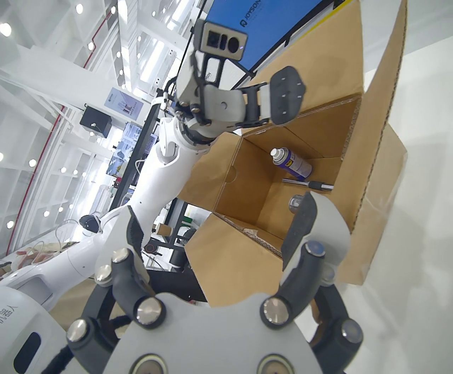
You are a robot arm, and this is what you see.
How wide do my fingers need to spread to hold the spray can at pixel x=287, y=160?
4.3 centimetres

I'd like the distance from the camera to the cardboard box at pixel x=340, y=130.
28.2 centimetres

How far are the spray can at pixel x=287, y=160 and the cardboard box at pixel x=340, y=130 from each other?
12.2 centimetres

